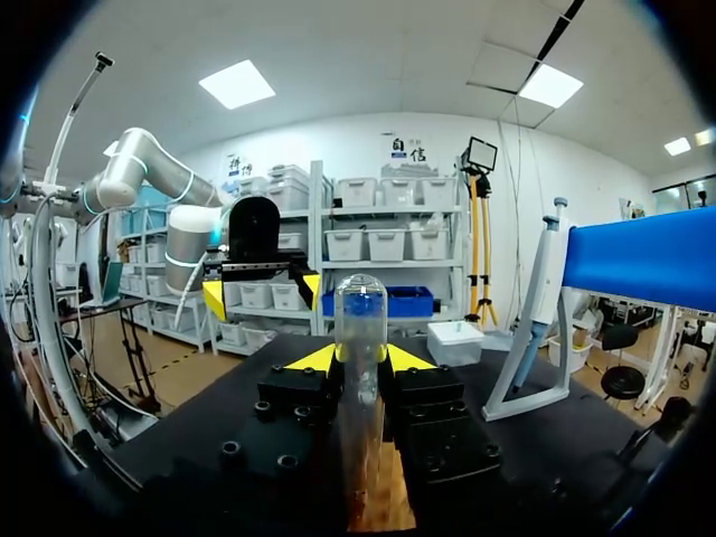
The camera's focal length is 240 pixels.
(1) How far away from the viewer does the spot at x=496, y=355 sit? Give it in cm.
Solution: 45.8 centimeters, roughly.
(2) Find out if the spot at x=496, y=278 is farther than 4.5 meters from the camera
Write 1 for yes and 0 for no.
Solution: 0
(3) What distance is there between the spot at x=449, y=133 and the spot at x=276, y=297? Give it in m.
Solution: roughly 2.429 meters
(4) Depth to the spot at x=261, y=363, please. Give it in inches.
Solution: Close to 18.6 inches.
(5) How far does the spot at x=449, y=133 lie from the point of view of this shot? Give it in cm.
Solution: 221.4 centimeters from the camera.
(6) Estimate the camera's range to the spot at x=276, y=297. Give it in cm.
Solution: Its depth is about 191.4 centimeters.
